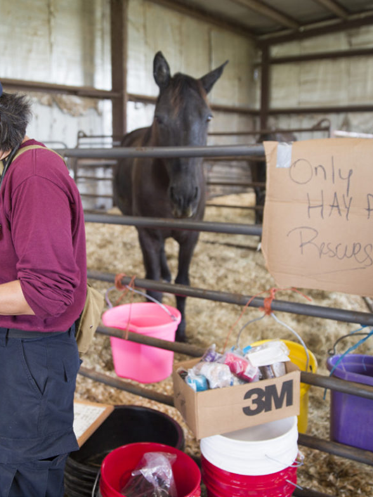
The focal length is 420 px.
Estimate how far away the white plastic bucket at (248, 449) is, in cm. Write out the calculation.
Opposite edges: (202, 455), (298, 432)
True span ≈ 31.4 cm
Span in the image = √((298 - 202)² + (455 - 432)²) = 99 px
Distance = focal length · true span / span in the image = 420 · 31.4 / 99 = 133.2 cm
